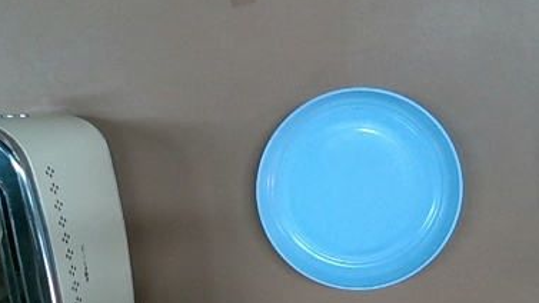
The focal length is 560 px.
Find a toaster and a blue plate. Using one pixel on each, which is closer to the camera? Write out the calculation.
Toaster: pixel (19, 189), depth ~ 39.3 cm
Blue plate: pixel (359, 183), depth ~ 55.2 cm
Compare the depths: 39.3 < 55.2
Closer: toaster
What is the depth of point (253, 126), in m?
0.556
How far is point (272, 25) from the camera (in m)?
0.538
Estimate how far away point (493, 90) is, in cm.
53.7
